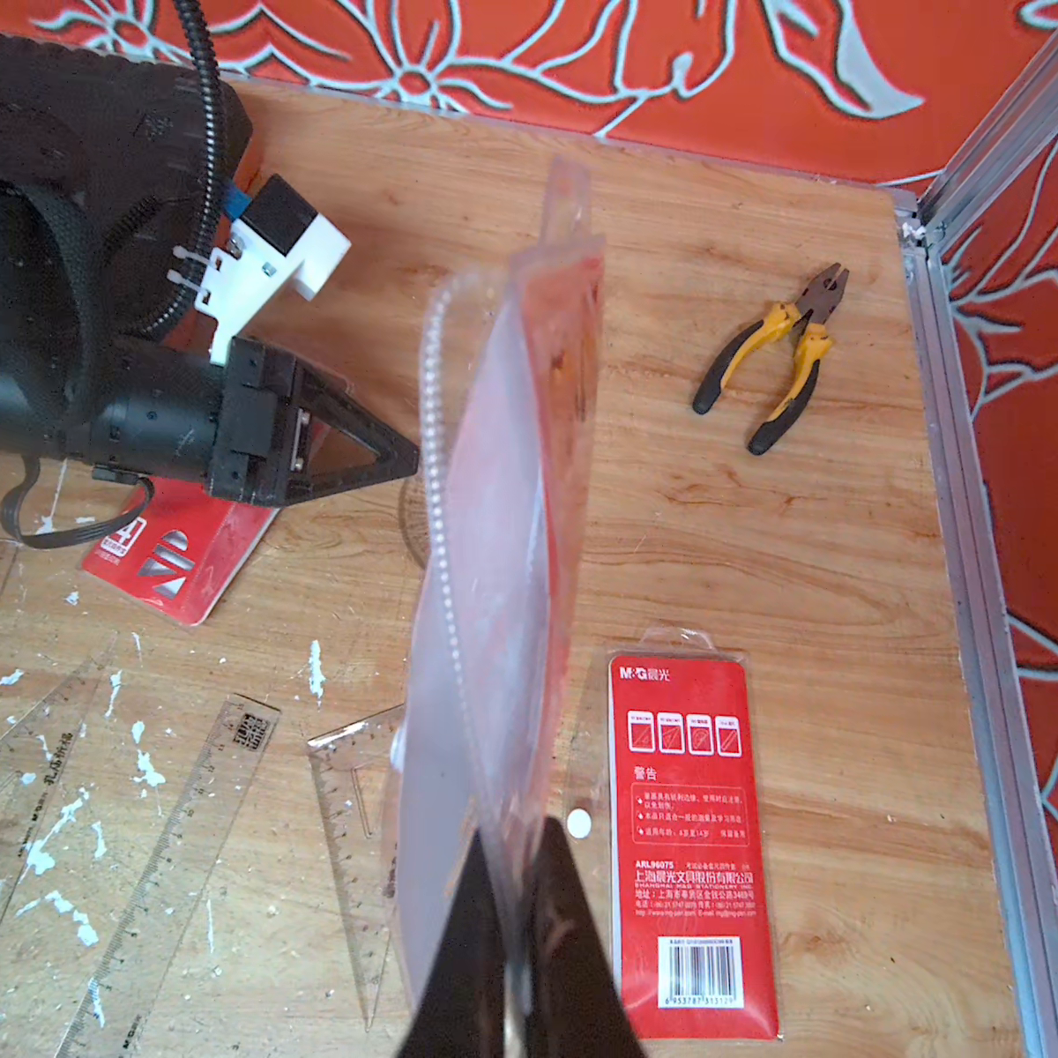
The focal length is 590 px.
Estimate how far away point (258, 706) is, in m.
0.313
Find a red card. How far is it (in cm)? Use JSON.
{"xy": [693, 942], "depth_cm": 28.6}
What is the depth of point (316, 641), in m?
0.327
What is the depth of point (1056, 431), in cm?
38.2
